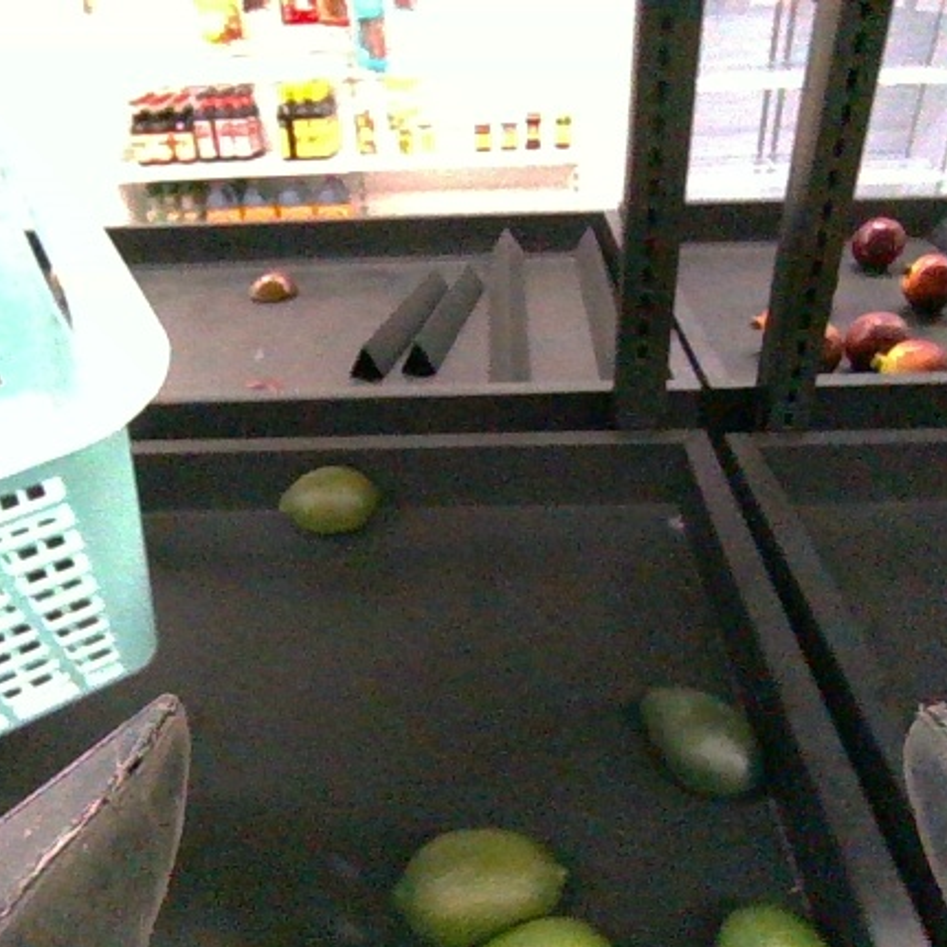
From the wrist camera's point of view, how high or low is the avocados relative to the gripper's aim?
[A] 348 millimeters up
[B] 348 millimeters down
[B] 348 millimeters down
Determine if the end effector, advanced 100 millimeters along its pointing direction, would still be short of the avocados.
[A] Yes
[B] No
[A] Yes
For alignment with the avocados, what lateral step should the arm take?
7 millimeters to the left
